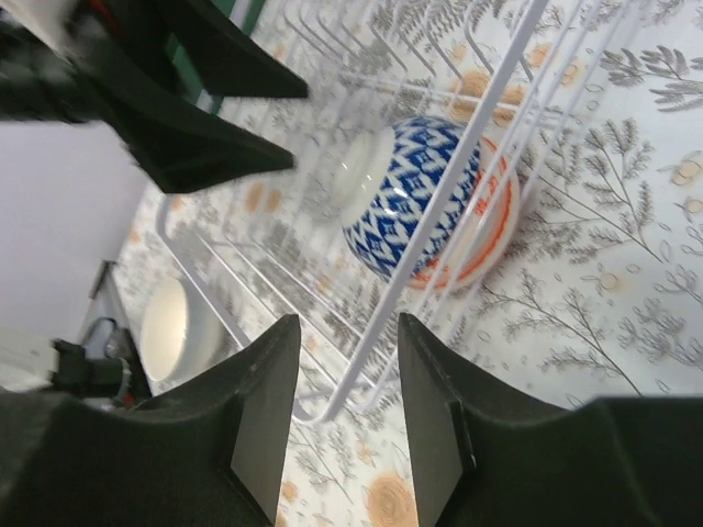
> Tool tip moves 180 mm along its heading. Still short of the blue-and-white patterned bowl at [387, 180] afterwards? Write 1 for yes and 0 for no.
0
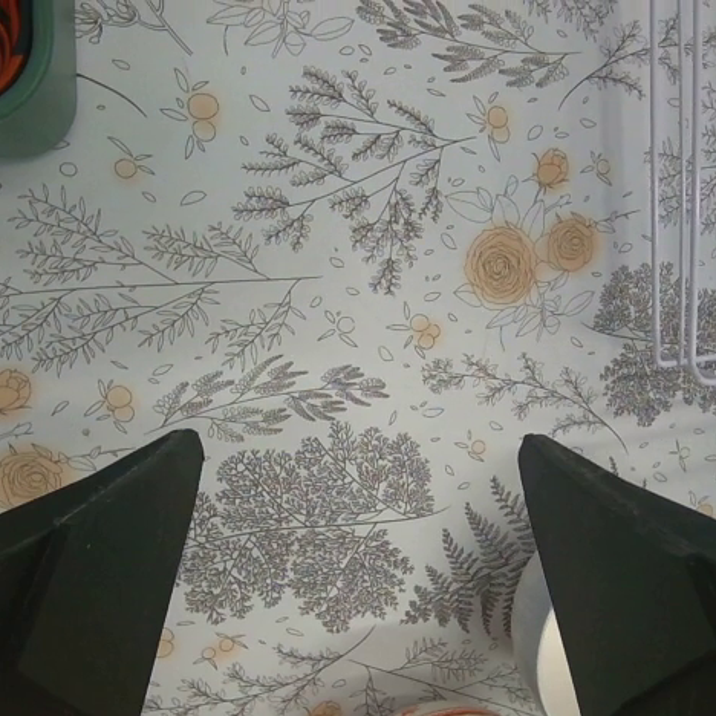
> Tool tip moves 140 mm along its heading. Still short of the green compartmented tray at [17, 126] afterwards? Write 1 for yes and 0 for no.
0
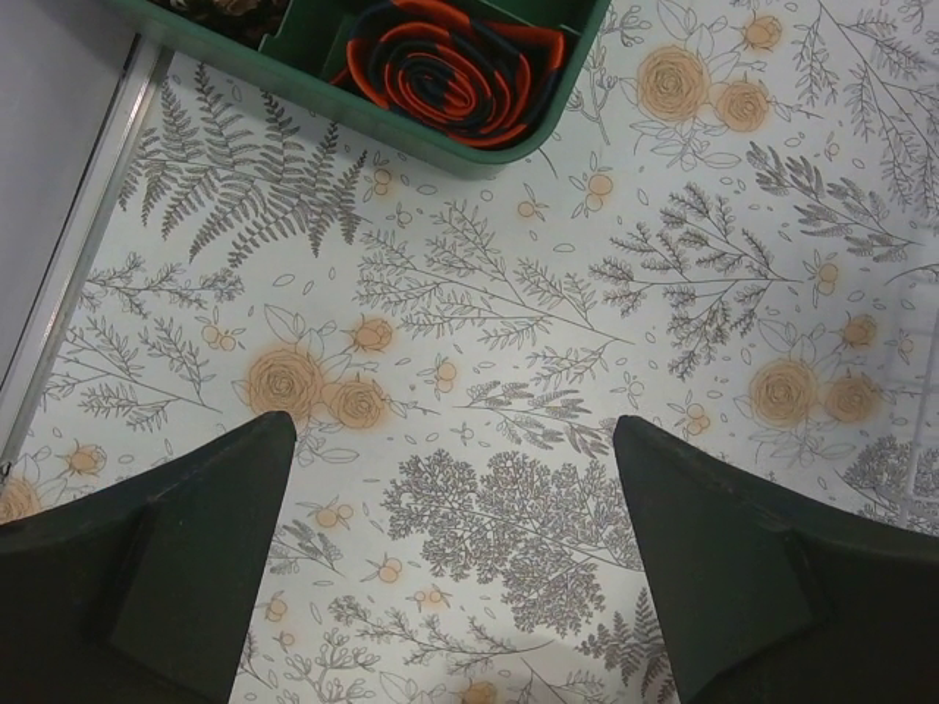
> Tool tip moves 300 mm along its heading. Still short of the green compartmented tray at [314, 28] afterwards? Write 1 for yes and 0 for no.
0
